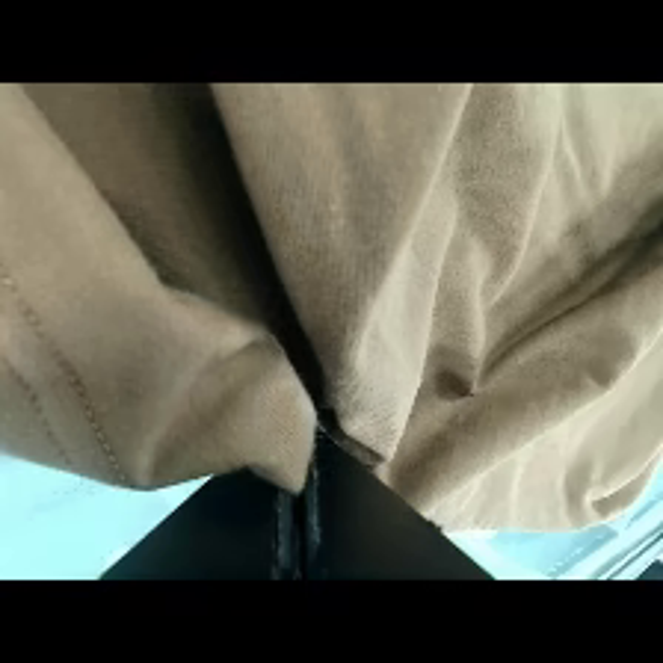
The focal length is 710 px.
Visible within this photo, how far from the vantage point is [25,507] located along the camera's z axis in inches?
5.92

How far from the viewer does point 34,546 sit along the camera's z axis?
0.516 feet
